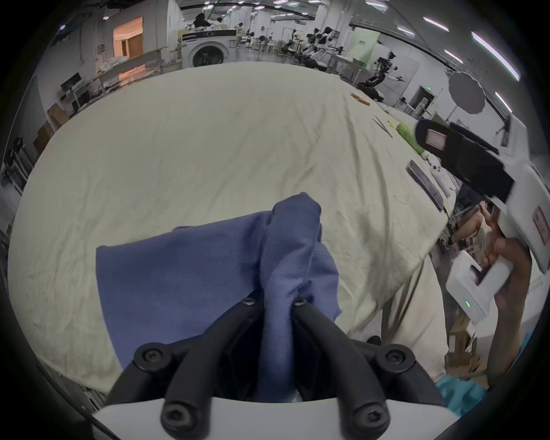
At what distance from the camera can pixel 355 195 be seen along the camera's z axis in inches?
9.60

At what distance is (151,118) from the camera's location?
0.837ft

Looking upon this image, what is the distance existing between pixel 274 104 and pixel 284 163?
22.3cm

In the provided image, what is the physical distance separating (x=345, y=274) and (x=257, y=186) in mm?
161

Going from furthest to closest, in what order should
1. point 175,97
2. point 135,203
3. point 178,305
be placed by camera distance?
point 175,97
point 135,203
point 178,305

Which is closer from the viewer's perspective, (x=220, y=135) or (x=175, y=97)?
(x=220, y=135)

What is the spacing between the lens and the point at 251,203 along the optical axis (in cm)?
20.1

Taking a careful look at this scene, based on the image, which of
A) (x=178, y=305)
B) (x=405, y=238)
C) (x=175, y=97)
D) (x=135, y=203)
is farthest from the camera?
(x=175, y=97)

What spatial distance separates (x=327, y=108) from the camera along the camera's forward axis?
0.39 m

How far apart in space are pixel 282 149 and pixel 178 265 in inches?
9.20

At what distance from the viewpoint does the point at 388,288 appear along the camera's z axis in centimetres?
18.9

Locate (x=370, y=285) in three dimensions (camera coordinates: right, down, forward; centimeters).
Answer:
(12.9, 8.9, 18.5)

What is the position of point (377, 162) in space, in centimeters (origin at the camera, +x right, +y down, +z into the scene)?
(23.2, -13.1, 30.8)

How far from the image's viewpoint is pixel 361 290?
0.588ft

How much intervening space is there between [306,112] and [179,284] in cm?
43.4

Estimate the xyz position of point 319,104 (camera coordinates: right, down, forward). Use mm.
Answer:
(133, -347, 396)

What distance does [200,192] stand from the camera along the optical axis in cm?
19.4

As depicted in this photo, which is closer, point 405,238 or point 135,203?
point 135,203

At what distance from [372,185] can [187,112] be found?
41.8 cm

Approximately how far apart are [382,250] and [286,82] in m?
0.64

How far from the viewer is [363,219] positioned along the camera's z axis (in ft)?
0.74

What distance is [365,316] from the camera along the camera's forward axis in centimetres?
16.8

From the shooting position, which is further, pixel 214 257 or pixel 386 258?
pixel 386 258
